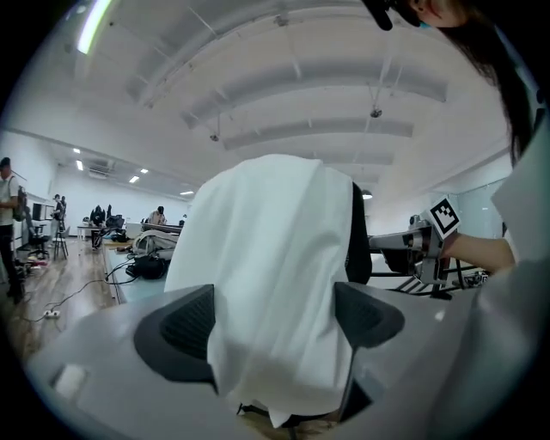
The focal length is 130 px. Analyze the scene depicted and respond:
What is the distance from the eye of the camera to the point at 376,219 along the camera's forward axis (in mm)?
5095

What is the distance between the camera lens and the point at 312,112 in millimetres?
2384

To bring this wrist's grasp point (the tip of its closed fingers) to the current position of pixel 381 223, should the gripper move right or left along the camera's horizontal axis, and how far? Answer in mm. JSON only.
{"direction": "right", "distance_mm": 4530}

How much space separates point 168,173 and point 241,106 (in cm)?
225.7

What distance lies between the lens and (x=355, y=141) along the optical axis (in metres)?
2.999

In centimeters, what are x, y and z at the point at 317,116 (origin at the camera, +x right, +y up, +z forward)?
(95.2, 244.5, 249.1)

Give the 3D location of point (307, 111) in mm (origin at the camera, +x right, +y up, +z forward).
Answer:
(684, 2472, 2382)

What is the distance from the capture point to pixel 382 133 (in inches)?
96.20

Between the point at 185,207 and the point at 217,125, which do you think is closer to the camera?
the point at 217,125

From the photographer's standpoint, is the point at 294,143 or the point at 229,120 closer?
the point at 229,120

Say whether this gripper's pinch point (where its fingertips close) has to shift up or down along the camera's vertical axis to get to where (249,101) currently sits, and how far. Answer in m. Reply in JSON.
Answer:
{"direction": "up", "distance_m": 2.462}

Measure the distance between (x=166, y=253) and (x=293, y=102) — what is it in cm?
329.6

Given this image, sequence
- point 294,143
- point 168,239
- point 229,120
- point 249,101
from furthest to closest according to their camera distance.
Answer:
point 294,143 → point 229,120 → point 249,101 → point 168,239

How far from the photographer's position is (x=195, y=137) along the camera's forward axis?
2.810 meters

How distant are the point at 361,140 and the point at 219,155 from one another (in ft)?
13.908

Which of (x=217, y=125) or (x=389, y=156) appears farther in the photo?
(x=389, y=156)

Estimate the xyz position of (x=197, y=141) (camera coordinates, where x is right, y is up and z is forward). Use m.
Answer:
(-2.179, 2.163, 2.893)

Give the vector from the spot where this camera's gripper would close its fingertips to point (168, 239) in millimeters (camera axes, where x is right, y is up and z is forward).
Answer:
(-821, -89, 686)

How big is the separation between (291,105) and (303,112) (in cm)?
33.5

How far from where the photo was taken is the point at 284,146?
12.352 ft

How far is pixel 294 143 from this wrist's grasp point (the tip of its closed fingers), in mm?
4215

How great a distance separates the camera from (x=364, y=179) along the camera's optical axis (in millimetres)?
4738

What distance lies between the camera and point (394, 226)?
388.4 centimetres

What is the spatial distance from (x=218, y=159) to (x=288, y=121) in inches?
95.02

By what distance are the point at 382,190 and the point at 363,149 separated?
2.297 meters

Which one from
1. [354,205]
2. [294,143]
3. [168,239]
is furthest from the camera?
[294,143]

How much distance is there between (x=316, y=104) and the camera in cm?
214.3
